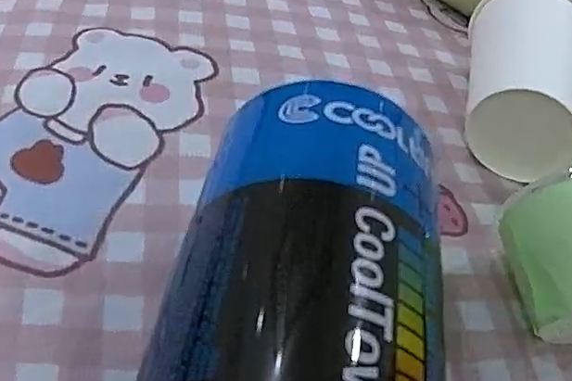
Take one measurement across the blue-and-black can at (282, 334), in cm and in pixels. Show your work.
Real size: about 5.5 cm
Opposite edges: (154, 330), (442, 340)
Size in the image = sqrt((442 - 154)^2 + (340 - 330)^2) = 288 px
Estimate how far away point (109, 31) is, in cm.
23.9
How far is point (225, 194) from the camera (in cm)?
12.4
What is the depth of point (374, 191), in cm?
11.8
